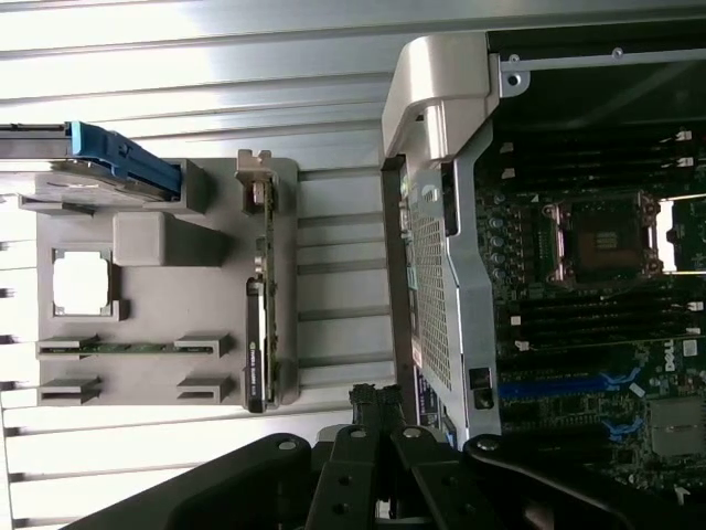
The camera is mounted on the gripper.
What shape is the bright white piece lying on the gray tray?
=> Roughly square, with rounded corners
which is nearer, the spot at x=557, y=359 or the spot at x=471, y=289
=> the spot at x=471, y=289
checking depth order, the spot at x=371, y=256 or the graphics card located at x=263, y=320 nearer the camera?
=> the graphics card located at x=263, y=320
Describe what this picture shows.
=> A black gripper points toward a gray tray holding computer parts on a ridged metallic surface, next to an open Dell computer case with its motherboard exposed.
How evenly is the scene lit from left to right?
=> The lighting is uneven, with the left side bright and washed out in places and the right side much darker.
